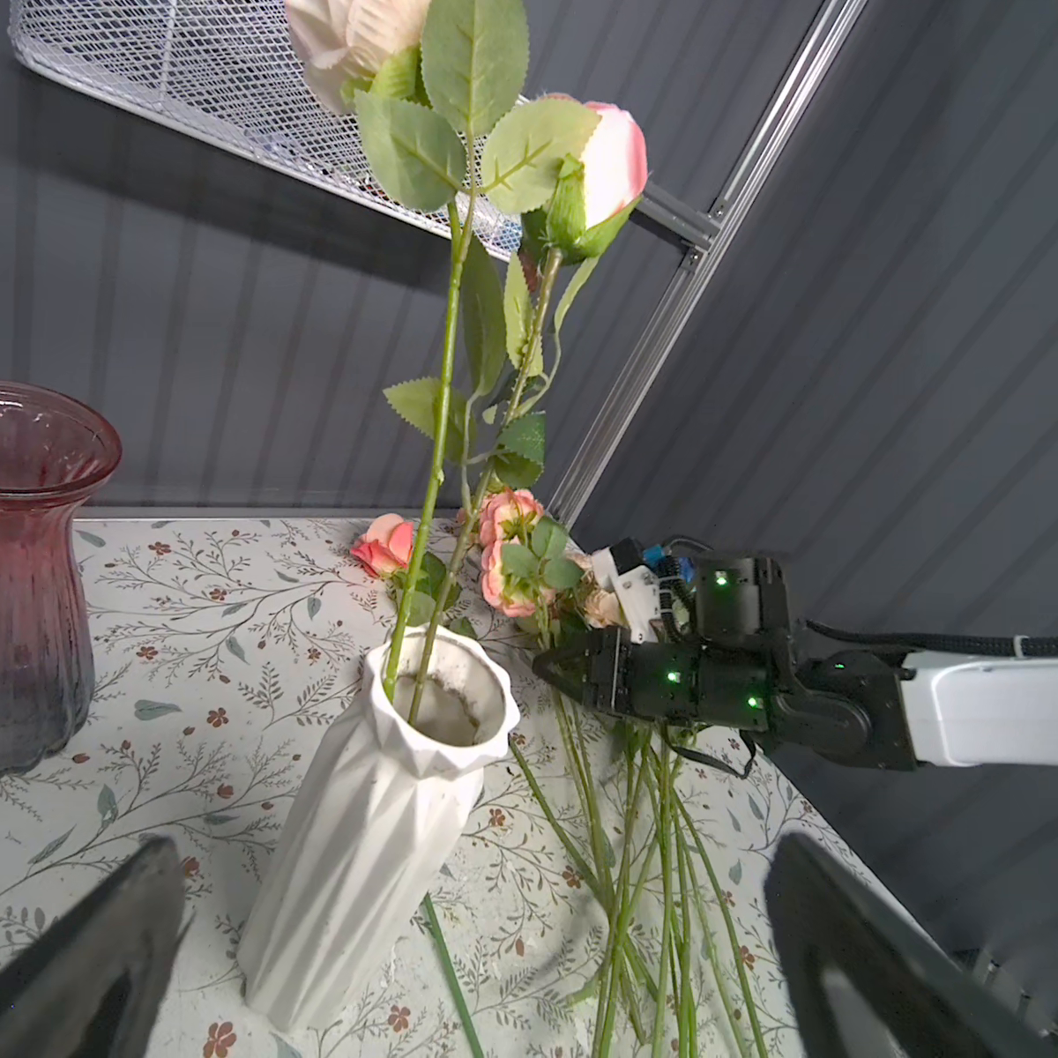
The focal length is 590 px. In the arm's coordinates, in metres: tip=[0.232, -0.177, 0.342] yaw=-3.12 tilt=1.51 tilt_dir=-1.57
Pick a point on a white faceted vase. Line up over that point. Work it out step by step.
White faceted vase: at (369, 825)
Where the gripper would land: below the picture
Gap right in the picture ≈ 0.012 m
Gap up in the picture ≈ 0.101 m
Picture right, in the arm's axes = (cos(yaw), sin(yaw)) = (cos(-3.12), sin(-3.12)) = (-1.000, -0.022)
Picture up, in the arm's axes = (-sin(yaw), cos(yaw)) = (0.022, -1.000)
Move = gap right × picture right + gap up × picture up = 0.012 × (-1.000, -0.022) + 0.101 × (0.022, -1.000) = (-0.010, -0.101) m
Goal = tip + move = (0.232, -0.177) + (-0.010, -0.101) = (0.222, -0.278) m
Distance to move = √((-0.010)² + (-0.101)²) = 0.101 m
Lined up already (within 0.02 m)? 0.101 ≥ 0.02, so no
